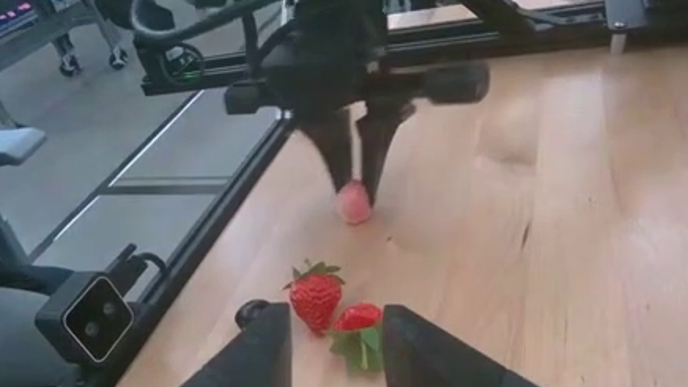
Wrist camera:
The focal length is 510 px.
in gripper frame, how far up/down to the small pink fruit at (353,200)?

down 42 mm

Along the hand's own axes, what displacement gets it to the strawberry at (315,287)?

right 3 mm; down 72 mm; forward 181 mm

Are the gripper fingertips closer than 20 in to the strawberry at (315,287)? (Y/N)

Y

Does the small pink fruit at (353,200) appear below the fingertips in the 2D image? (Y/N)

N

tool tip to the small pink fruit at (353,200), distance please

271 mm

